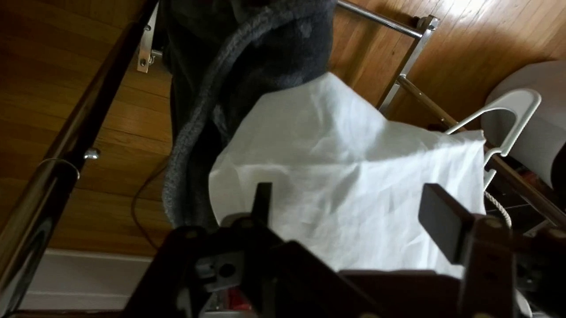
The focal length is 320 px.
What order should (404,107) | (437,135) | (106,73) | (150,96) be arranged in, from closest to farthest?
(437,135)
(106,73)
(150,96)
(404,107)

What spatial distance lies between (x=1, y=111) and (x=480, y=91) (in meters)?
1.519

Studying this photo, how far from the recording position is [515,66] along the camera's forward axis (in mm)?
1141

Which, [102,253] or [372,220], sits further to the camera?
[102,253]

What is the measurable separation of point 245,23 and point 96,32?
800mm

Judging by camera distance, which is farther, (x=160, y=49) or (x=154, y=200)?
(x=154, y=200)

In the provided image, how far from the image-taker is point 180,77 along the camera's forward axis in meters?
0.403

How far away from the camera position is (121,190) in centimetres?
111.3

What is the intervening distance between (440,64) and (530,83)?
301 millimetres

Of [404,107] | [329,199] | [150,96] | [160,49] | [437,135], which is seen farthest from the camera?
[404,107]

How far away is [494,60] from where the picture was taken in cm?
110.9

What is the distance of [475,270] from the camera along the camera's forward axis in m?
0.087

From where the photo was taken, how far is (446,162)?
0.208 m

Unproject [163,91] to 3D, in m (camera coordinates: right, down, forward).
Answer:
(-0.352, -0.200, 0.943)

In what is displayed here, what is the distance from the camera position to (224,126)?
252 millimetres

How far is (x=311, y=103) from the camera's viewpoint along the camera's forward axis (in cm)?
16.6

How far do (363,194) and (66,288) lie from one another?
4.288 feet

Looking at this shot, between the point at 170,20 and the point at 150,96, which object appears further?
the point at 150,96

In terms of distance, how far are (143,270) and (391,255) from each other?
4.328 ft

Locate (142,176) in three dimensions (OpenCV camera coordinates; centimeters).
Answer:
(-48.1, 5.4, 109.7)

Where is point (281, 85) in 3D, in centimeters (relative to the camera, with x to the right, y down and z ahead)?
(-0.2, -5.1, 21.8)

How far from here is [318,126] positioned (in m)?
0.164

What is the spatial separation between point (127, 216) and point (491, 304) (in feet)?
4.225
